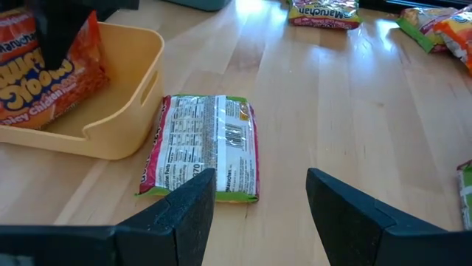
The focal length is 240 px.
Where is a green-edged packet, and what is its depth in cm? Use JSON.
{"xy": [203, 144], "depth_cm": 24.0}
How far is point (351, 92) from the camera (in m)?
0.353
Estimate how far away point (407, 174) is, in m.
0.276
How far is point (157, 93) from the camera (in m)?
0.268
